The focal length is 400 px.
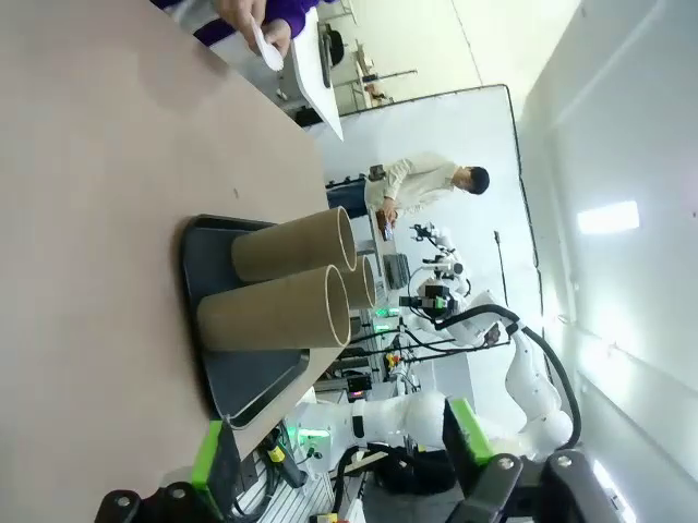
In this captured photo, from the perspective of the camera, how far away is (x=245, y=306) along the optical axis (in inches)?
15.43

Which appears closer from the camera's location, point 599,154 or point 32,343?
point 32,343

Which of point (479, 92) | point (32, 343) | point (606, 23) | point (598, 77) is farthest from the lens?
point (479, 92)

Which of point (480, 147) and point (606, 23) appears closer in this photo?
point (606, 23)

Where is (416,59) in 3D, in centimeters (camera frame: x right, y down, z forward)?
(75.8, -216.0, 361.8)

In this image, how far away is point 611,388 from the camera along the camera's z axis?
2.575 m

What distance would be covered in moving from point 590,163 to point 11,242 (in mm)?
3521

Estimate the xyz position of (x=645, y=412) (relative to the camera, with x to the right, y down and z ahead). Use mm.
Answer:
(2099, 986, 2041)

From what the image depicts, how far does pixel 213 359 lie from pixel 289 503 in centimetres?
57.3

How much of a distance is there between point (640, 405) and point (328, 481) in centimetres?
241.8

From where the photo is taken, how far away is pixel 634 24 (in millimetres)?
1643

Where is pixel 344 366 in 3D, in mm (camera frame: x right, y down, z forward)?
(14, 640, 2572)

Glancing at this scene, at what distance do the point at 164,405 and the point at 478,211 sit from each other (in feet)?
11.450

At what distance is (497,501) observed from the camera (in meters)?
0.074

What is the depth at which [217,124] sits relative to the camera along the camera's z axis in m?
0.542

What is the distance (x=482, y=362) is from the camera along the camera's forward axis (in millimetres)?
3354

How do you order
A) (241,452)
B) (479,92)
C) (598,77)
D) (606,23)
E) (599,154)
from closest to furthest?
(241,452), (606,23), (598,77), (599,154), (479,92)

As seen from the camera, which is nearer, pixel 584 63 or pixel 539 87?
pixel 584 63

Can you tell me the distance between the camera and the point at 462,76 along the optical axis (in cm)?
357.0

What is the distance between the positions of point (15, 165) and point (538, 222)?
4.180 metres

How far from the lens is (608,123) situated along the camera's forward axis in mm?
2346

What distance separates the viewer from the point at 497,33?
3.347m

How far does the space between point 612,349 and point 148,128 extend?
3.319m
